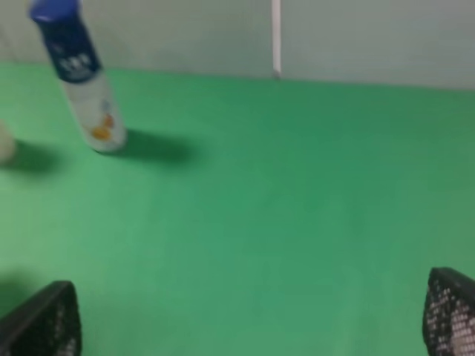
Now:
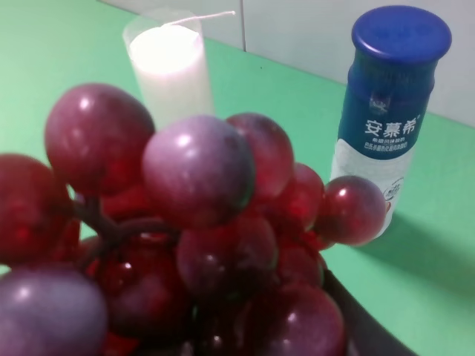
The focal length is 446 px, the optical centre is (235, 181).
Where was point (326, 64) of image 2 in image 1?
hidden
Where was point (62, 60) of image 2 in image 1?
out of view
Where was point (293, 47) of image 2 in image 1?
hidden
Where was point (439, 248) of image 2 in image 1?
[157, 140]
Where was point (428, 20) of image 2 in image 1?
out of view
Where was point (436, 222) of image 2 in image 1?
[156, 127]
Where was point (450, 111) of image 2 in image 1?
[162, 64]
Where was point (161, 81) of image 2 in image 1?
out of view
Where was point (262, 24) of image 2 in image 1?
[19, 34]
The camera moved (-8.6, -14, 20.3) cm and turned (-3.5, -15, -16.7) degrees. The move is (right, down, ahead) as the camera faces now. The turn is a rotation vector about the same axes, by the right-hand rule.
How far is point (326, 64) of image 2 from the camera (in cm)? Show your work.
Same point in image 1: hidden, so can't triangulate
Depth by eye ≈ 46.8 cm
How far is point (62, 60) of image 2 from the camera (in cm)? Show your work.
Same point in image 1: out of view, so can't triangulate
Depth by eye ≈ 53.1 cm
